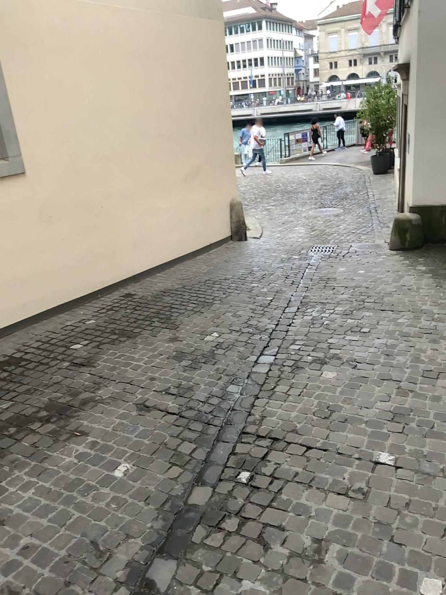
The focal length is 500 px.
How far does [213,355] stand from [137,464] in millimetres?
1472

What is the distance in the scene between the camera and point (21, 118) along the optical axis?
4664 mm

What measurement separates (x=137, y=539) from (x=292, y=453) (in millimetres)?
935

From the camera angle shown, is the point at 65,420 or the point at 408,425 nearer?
the point at 408,425

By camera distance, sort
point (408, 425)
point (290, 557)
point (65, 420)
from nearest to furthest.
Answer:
point (290, 557), point (408, 425), point (65, 420)

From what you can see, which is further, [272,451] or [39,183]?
[39,183]

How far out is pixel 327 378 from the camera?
3.48 m

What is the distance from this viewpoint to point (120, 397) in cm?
342

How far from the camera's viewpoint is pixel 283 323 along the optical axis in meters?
4.61

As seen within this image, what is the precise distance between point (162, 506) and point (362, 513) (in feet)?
3.03

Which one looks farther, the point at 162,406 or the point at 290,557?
the point at 162,406

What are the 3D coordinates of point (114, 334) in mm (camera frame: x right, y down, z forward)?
(-996, 402, 4570)

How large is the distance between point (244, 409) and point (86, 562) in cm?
138

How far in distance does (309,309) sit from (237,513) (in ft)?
9.37

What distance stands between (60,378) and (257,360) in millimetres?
1514

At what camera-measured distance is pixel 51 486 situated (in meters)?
2.55

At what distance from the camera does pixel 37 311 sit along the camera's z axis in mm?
4988

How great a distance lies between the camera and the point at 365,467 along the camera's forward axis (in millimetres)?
2506

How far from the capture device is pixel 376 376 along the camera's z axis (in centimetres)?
344

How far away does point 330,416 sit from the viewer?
300 centimetres

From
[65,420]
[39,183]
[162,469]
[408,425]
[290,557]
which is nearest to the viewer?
[290,557]

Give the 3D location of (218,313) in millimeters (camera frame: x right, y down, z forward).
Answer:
(-36, 228, 4961)

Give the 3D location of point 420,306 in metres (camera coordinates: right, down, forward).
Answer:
(1.89, 0.15, 4.73)
